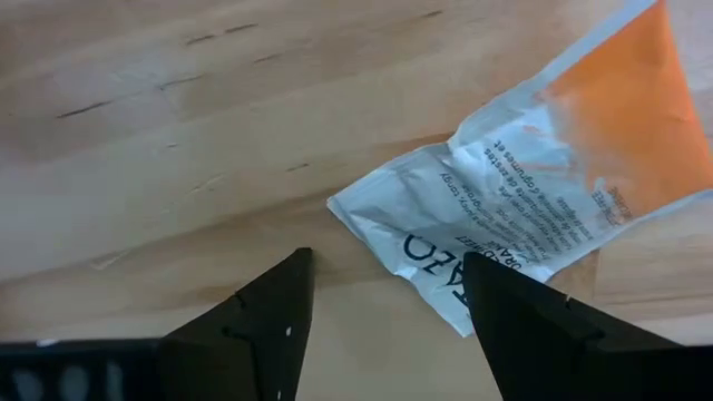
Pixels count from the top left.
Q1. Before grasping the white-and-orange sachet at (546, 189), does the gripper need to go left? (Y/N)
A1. N

